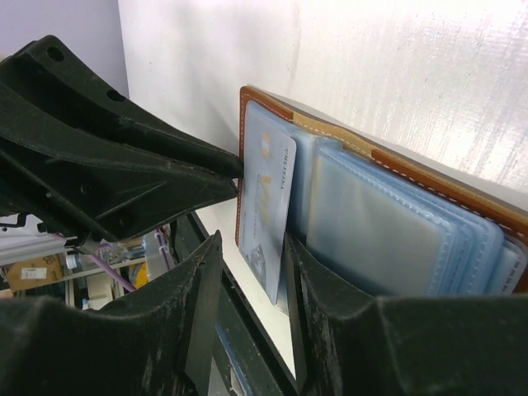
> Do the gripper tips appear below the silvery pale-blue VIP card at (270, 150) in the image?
yes
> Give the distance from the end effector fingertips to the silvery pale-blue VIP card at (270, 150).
4.3 centimetres
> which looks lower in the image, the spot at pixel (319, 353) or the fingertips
the spot at pixel (319, 353)
